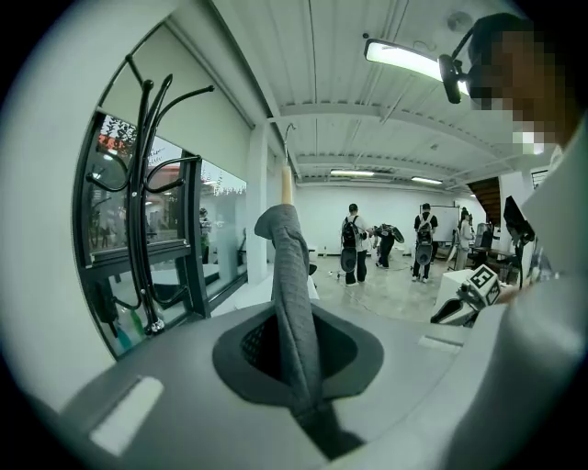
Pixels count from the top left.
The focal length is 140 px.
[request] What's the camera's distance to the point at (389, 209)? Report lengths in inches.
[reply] 157 inches.
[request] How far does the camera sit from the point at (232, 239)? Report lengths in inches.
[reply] 60 inches.
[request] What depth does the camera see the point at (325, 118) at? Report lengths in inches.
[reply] 68 inches.
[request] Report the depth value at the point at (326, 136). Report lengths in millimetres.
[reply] 2210 millimetres.
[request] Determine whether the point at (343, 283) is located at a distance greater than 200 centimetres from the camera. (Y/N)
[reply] Y.
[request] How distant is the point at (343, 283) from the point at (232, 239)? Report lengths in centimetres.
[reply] 221 centimetres.
